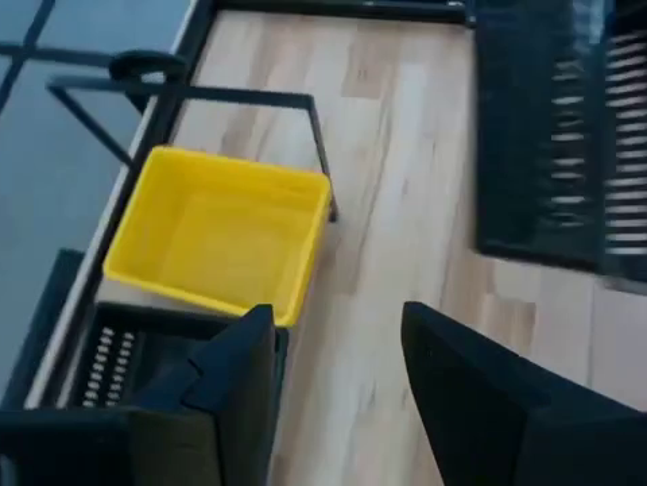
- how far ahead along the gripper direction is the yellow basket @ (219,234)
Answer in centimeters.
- Roughly 27.9 centimeters
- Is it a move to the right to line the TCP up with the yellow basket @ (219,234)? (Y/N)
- N
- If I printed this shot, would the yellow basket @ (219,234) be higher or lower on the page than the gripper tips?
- Higher
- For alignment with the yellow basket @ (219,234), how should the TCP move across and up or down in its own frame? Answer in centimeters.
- 8.1 centimeters left, 6.8 centimeters down
